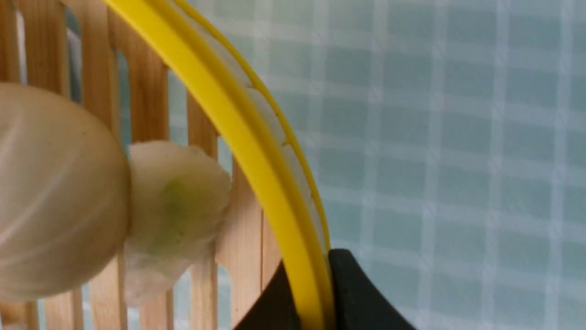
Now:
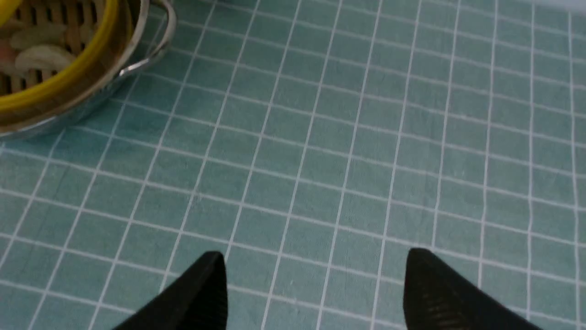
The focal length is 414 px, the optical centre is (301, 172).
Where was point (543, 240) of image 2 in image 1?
out of view
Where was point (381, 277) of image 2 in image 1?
out of view
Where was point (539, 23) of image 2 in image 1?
out of view
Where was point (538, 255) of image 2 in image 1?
out of view
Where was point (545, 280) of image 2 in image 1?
out of view
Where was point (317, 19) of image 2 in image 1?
out of view
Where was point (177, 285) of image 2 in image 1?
on the gripper
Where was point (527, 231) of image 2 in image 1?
out of view
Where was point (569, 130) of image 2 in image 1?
out of view
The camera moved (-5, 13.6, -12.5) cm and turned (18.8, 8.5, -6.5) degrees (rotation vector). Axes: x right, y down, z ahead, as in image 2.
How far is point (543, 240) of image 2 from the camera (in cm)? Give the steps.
Same point in image 1: out of view, so can't triangulate
Estimated depth ≈ 42.2 cm
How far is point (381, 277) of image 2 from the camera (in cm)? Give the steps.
Same point in image 1: out of view, so can't triangulate
Estimated depth ≈ 39.7 cm
